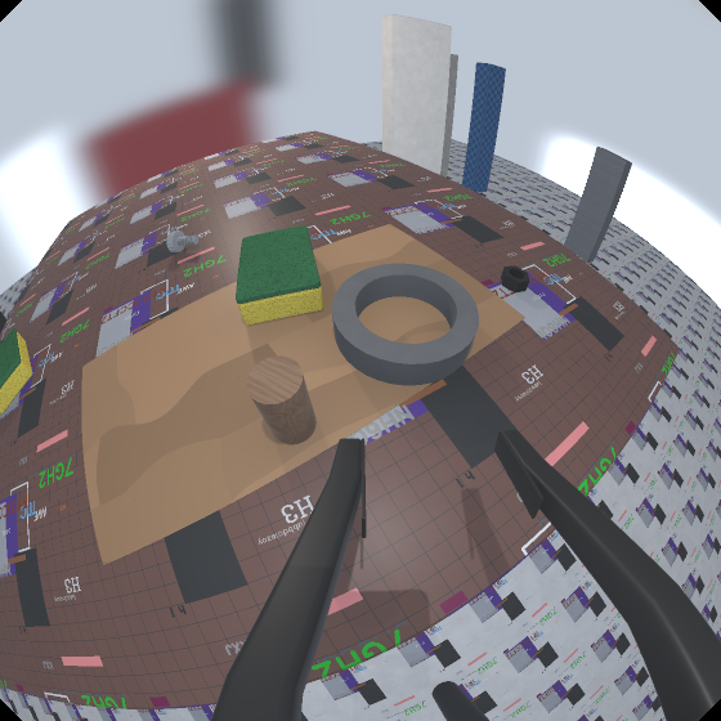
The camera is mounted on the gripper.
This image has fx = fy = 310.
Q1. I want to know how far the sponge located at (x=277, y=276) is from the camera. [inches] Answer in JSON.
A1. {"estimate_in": 9.3}

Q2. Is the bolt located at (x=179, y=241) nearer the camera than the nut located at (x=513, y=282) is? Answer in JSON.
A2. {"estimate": false}

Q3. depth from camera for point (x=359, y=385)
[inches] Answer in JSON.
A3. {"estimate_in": 8.2}

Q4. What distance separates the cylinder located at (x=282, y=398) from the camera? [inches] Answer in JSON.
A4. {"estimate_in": 5.7}

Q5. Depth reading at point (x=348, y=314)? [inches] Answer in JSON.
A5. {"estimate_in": 8.5}

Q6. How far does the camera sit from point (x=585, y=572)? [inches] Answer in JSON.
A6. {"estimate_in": 29.4}

